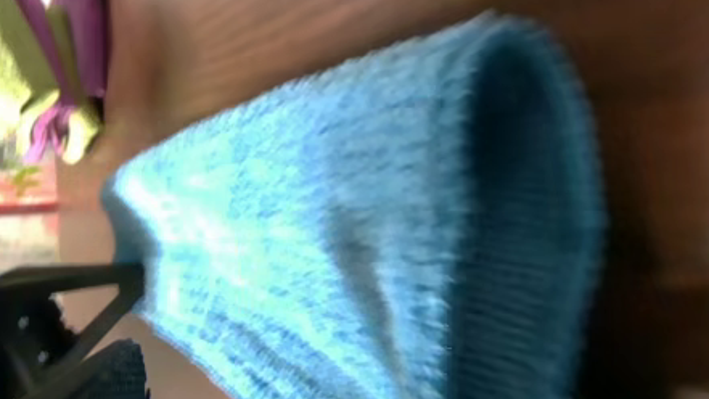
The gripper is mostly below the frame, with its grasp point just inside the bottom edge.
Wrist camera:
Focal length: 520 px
The gripper's vertical error to the cloth at (360,224), expressed in its own frame, is 3 cm up.
Along the gripper's pointing direction, the cloth at (360,224) lies ahead of the fingertips by 1 cm.
